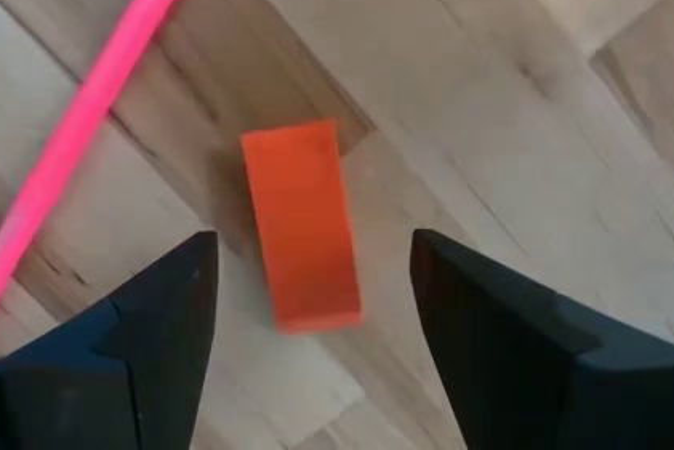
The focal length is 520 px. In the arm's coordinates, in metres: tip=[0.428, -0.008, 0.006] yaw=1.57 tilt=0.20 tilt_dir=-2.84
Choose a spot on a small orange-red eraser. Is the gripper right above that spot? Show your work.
Small orange-red eraser: pixel (301, 226)
Going straight down, the gripper lands at: (322, 241)
Gap right in the image ≈ -0.004 m
Gap up in the image ≈ 0.003 m
Image right, in the arm's axes = (cos(yaw), sin(yaw)) = (cos(1.57), sin(1.57)) = (0.001, 1.000)
Image up, in the arm's axes = (-sin(yaw), cos(yaw)) = (-1.000, 0.001)
Move = gap right × image right + gap up × image up = -0.004 × (0.001, 1.000) + 0.003 × (-1.000, 0.001) = (-0.003, -0.004) m
Target = tip + move = (0.428, -0.008) + (-0.003, -0.004) = (0.425, -0.012) m
Distance to move = √((-0.003)² + (-0.004)²) = 0.005 m
Lined up (within 0.02 m)? 0.005 < 0.02, so yes
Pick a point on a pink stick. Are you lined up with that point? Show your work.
Pink stick: pixel (96, 82)
Going straight down, the gripper lands at: (322, 241)
Gap right in the image ≈ -0.049 m
Gap up in the image ≈ 0.035 m
Image right, in the arm's axes = (cos(yaw), sin(yaw)) = (cos(1.57), sin(1.57)) = (0.001, 1.000)
Image up, in the arm's axes = (-sin(yaw), cos(yaw)) = (-1.000, 0.001)
Move = gap right × image right + gap up × image up = -0.049 × (0.001, 1.000) + 0.035 × (-1.000, 0.001) = (-0.035, -0.049) m
Target = tip + move = (0.428, -0.008) + (-0.035, -0.049) = (0.393, -0.057) m
Distance to move = √((-0.035)² + (-0.049)²) = 0.060 m
Lined up (within 0.02 m)? 0.060 ≥ 0.02, so no
